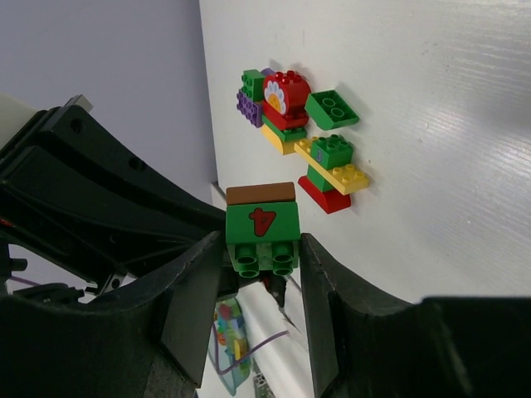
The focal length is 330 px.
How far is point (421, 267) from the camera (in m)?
0.297
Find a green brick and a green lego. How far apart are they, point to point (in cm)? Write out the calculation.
Green brick: pixel (251, 78), depth: about 41.9 cm
Green lego: pixel (327, 108), depth: about 32.5 cm
Offset across the image: about 10.4 cm
Depth offset = 41.9 - 32.5 = 9.4 cm
Total distance = sqrt(offset across the image^2 + depth offset^2) = sqrt(10.4^2 + 9.4^2) = 14.0 cm
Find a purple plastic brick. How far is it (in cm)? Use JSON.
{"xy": [251, 109], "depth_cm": 43.8}
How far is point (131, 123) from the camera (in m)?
0.714
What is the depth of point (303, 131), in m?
0.404
